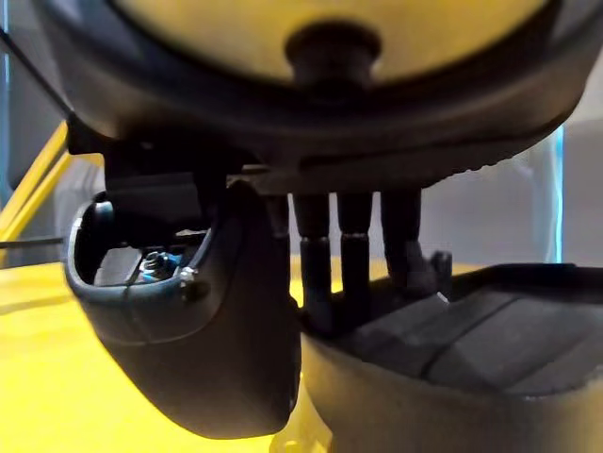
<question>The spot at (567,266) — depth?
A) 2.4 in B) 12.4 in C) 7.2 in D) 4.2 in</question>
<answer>D</answer>
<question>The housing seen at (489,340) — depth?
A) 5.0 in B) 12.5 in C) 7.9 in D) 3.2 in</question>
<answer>D</answer>
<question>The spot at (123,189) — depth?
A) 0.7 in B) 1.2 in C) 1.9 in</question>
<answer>C</answer>
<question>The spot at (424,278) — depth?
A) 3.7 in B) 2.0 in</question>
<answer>A</answer>
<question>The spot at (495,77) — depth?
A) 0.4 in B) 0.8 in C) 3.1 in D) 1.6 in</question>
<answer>D</answer>
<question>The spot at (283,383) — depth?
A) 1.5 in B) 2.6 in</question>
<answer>B</answer>
